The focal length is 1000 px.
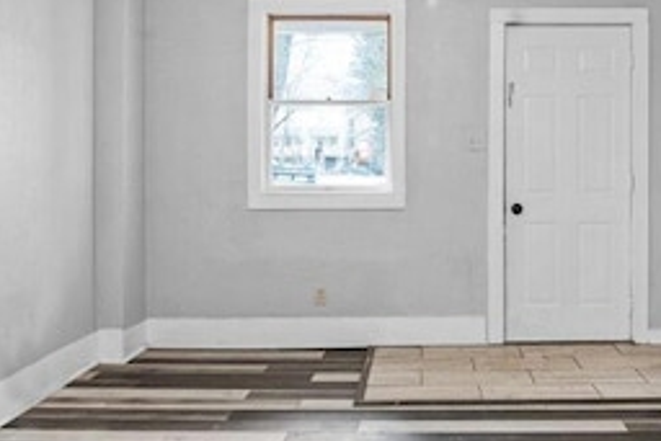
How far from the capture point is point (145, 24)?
632cm

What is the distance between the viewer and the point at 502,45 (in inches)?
241

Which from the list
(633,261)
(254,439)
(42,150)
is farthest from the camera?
(633,261)

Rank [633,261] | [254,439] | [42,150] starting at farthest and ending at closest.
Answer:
[633,261]
[42,150]
[254,439]

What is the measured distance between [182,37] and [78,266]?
1579 mm

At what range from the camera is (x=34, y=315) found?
5078 mm

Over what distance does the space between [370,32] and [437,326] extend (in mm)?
1904

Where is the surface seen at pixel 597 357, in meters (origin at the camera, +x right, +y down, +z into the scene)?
(1.58, 0.81, 5.80)

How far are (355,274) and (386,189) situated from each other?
57 centimetres

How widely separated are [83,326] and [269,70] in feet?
6.18

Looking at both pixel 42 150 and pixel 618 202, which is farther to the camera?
pixel 618 202

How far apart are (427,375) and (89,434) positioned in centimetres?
183

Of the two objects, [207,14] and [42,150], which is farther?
[207,14]

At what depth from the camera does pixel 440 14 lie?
616cm

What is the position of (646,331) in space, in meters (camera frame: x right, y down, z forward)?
(1.99, 0.70, 6.14)

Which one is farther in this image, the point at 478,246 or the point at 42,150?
the point at 478,246

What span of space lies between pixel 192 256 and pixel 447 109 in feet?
6.04

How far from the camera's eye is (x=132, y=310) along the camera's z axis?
6.18m

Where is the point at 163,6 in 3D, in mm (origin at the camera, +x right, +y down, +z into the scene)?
(-1022, -1340, 6301)

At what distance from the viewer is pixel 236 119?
6.31 meters

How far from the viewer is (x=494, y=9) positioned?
241 inches

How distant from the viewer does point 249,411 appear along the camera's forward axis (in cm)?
477

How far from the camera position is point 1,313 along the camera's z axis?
4705 millimetres
